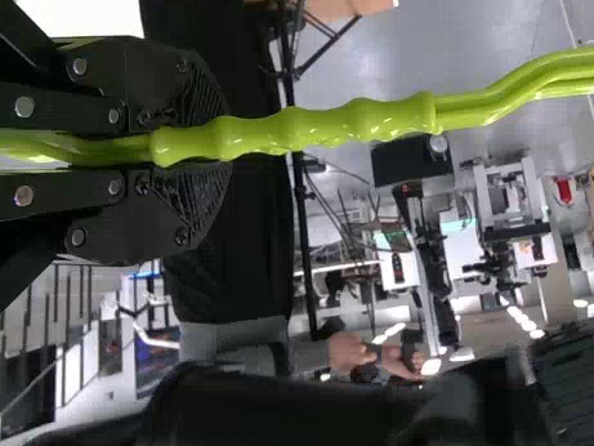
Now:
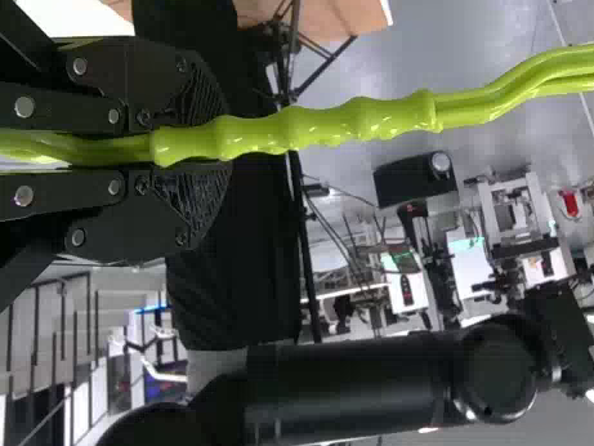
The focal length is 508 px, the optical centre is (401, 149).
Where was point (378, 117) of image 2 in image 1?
moved
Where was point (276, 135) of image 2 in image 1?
moved
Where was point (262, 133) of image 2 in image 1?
moved
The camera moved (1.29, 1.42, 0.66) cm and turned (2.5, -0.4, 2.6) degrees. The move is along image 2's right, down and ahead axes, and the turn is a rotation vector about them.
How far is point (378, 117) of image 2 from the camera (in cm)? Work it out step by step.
Match in image 1: it moved, so can't triangulate
Depth ≈ 15.9 cm
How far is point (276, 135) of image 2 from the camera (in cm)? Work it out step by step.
Match in image 1: it moved, so can't triangulate
Depth ≈ 15.4 cm
